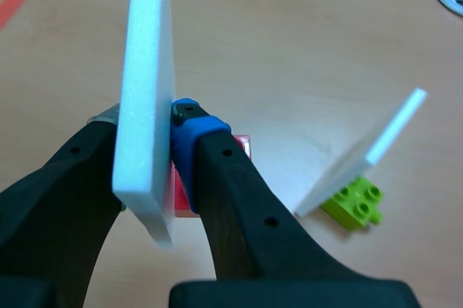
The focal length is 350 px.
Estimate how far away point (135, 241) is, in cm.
23.0
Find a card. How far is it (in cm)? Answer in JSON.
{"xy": [146, 71], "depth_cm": 8.2}
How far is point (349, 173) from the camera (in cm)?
18.7
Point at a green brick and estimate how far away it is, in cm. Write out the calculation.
Pixel: (357, 204)
Edge pixels: (338, 223), (379, 189)
Size in the image = √((379 − 338)² + (223 − 189)²) = 53 px
Actual size ≈ 3.7 cm
Depth = focal length × actual size ÷ size in the image = 350 × 3.7 ÷ 53 = 24.4 cm
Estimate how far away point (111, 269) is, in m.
0.219
